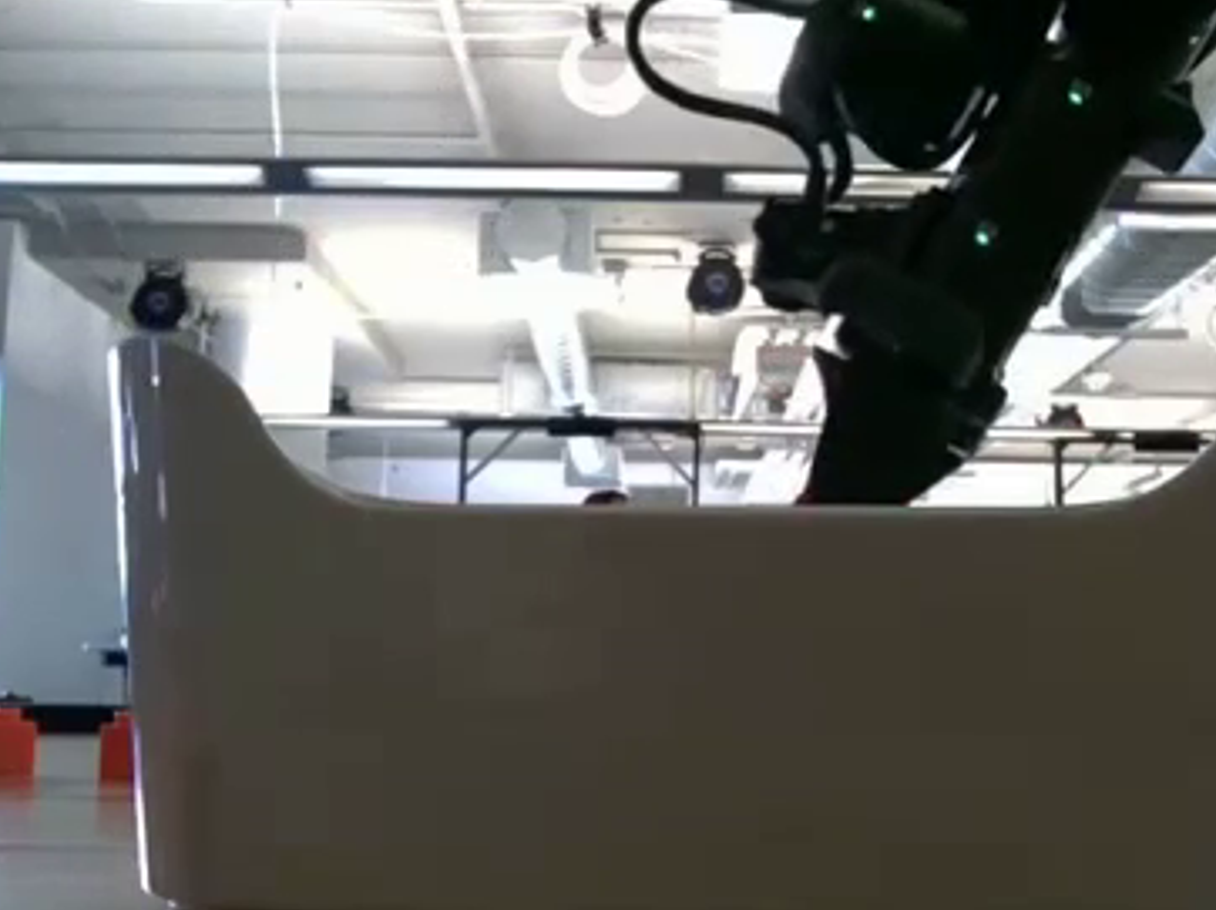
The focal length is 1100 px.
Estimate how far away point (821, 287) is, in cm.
35.8
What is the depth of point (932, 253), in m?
0.414
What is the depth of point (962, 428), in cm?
51.7
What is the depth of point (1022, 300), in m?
0.412
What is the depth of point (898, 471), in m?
0.403
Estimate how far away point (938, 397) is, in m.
0.387
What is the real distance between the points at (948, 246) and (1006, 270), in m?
0.023
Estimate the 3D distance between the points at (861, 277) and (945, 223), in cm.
8.3
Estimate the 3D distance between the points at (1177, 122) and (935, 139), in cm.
8.6
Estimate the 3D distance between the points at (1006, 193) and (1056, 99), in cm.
3.8
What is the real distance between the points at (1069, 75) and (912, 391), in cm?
13.3
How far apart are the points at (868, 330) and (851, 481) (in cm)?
7.4
